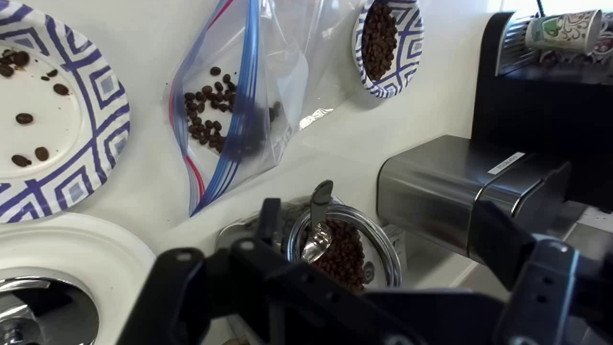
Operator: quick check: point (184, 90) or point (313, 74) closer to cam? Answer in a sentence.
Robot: Point (184, 90) is nearer the lens.
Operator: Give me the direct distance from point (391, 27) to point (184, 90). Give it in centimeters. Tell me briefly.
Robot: Just about 32.4 centimetres.
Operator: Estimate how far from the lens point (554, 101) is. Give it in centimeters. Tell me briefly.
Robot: About 65.8 centimetres from the camera.
